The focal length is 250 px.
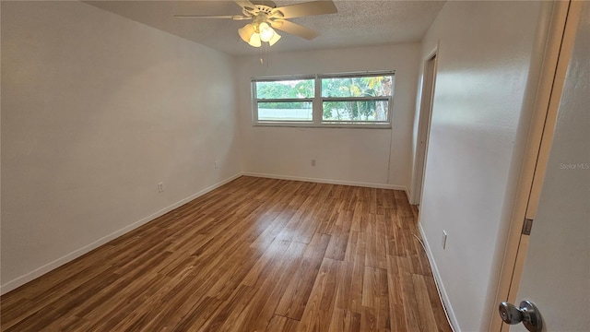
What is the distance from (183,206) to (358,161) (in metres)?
2.89

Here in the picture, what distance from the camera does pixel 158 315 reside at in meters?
1.71

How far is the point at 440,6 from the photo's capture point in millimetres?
2375

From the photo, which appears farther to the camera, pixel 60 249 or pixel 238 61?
pixel 238 61

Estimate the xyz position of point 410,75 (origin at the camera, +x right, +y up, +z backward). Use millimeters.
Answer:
(1783, 1399, -3852)

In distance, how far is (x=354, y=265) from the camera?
7.38ft

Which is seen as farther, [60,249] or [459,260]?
[60,249]

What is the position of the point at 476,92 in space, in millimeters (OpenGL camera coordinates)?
(1053, 426, -1453)

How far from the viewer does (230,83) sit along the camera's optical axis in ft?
15.1

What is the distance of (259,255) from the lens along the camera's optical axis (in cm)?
240

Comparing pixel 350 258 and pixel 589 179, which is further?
pixel 350 258

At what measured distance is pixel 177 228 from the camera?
9.66 feet

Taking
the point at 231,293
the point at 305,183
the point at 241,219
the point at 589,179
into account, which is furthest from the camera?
the point at 305,183

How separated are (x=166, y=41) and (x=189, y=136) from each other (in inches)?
49.7

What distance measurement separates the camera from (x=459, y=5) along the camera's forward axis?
73.0 inches

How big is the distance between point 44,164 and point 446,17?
3676 millimetres

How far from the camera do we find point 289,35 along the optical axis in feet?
10.7

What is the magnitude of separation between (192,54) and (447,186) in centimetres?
359

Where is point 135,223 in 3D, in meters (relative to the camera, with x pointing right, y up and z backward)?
(-1.88, -0.68, -2.94)

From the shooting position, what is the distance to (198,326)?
1.62m

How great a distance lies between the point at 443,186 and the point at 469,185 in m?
0.58

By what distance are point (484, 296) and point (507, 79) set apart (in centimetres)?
101

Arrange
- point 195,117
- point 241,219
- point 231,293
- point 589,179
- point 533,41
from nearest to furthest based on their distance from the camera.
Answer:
1. point 589,179
2. point 533,41
3. point 231,293
4. point 241,219
5. point 195,117
